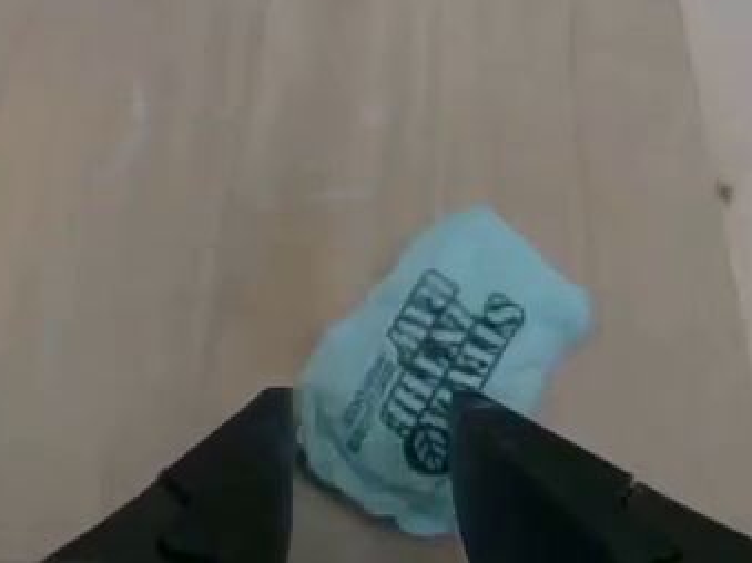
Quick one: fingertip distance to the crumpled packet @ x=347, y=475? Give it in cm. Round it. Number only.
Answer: 1
